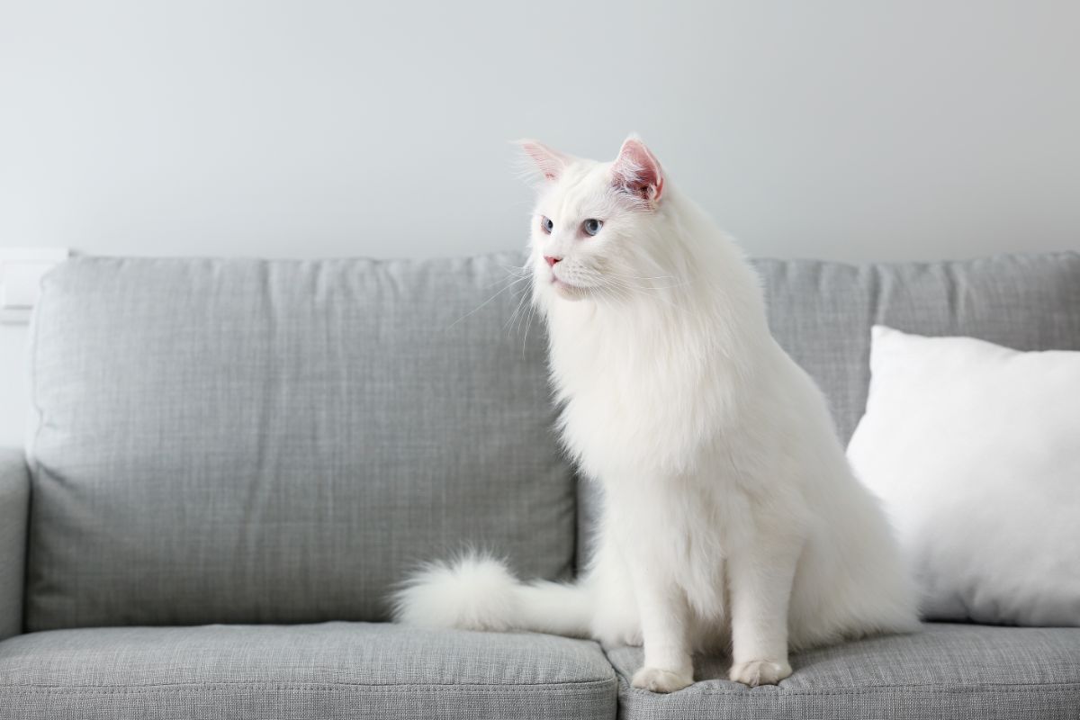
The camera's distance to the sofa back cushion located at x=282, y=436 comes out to 200 cm.
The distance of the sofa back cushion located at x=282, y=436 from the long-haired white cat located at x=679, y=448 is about 61 cm.
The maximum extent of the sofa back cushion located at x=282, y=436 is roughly 66 cm.
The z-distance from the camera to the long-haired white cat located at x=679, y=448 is 162 cm.
